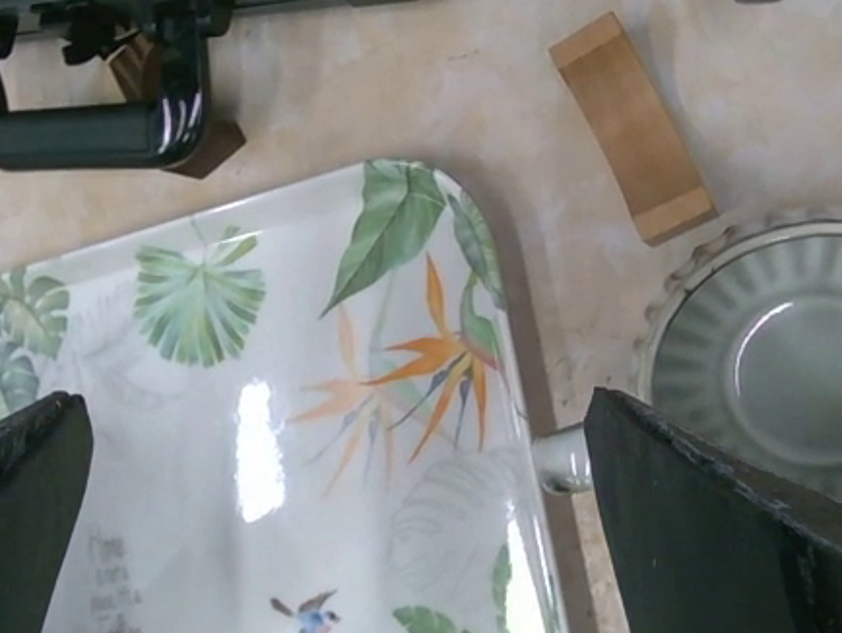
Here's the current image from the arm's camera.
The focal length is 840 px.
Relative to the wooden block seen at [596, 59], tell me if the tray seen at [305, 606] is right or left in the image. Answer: left
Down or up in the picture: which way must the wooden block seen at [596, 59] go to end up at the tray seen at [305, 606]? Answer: down
